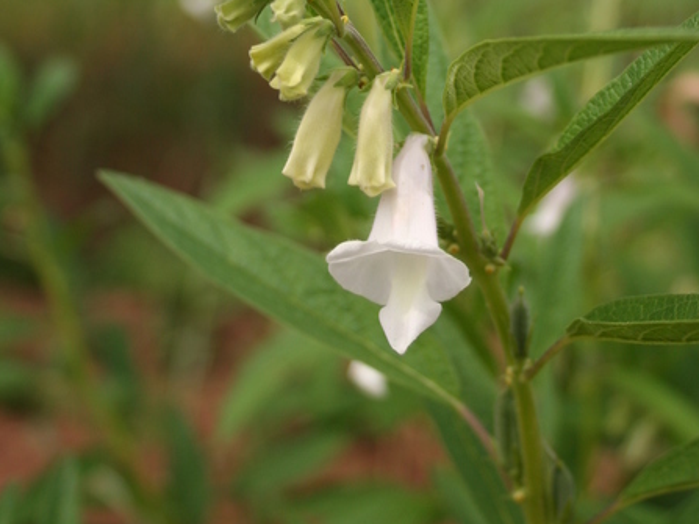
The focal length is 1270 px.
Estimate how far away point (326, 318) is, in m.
0.205
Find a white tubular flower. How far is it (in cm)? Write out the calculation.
Location: (402, 254)
Edge pixels: (396, 351), (410, 135)
Size in the image = sqrt((410 - 396)^2 + (351 - 135)^2) = 216 px
Actual size: about 2.9 cm
Depth = focal length * actual size / size in the image = 1270 * 2.9 / 216 = 17.1 cm
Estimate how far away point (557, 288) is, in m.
0.237
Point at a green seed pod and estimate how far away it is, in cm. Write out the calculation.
Location: (509, 434)
Edge pixels: (502, 388), (515, 484)
Size in the image = sqrt((515 - 502)^2 + (484 - 388)^2) = 97 px
Actual size: about 1.4 cm
Depth = focal length * actual size / size in the image = 1270 * 1.4 / 97 = 18.3 cm
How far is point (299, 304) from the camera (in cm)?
20.6
